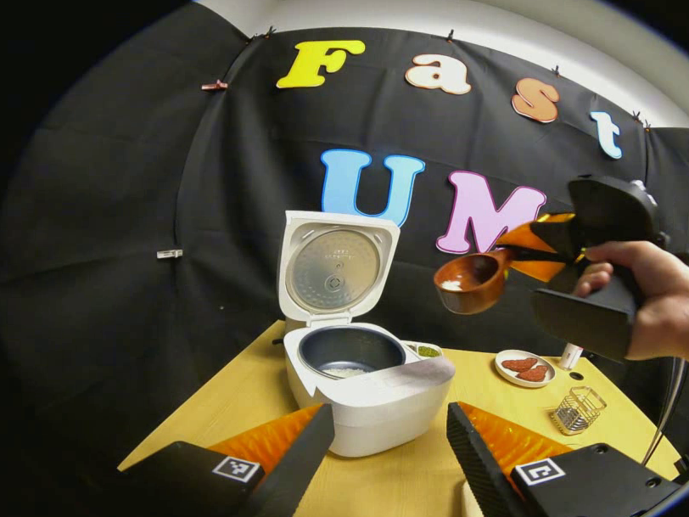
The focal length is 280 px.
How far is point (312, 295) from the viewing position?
56.4cm

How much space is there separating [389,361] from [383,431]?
20.8cm

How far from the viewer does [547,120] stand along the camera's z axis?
0.68 meters

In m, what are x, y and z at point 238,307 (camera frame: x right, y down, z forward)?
(-0.407, 0.200, 0.963)

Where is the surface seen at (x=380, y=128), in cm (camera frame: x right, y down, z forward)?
(10.2, -50.0, 81.6)

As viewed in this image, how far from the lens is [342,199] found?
868mm

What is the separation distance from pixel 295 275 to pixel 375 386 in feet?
0.93

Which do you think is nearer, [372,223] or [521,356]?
[372,223]

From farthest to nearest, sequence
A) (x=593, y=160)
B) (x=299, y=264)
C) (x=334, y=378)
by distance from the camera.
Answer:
1. (x=593, y=160)
2. (x=299, y=264)
3. (x=334, y=378)

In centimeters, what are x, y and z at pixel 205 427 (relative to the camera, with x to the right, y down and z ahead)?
(-27.4, 33.2, 35.6)

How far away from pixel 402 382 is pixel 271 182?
808 millimetres

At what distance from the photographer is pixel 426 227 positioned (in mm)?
847

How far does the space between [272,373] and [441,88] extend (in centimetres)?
113.9

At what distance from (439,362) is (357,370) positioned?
0.23 meters

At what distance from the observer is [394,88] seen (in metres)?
0.78

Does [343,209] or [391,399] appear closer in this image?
[391,399]

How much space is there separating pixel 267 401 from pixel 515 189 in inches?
39.56

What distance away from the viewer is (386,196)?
33.46 inches

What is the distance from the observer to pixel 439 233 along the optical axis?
2.770ft

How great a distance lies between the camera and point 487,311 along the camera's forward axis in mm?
844

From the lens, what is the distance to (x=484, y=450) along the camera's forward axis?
0.07 m

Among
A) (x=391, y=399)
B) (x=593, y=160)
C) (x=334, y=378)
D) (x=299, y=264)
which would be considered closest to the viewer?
(x=391, y=399)

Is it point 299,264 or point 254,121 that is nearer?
point 299,264
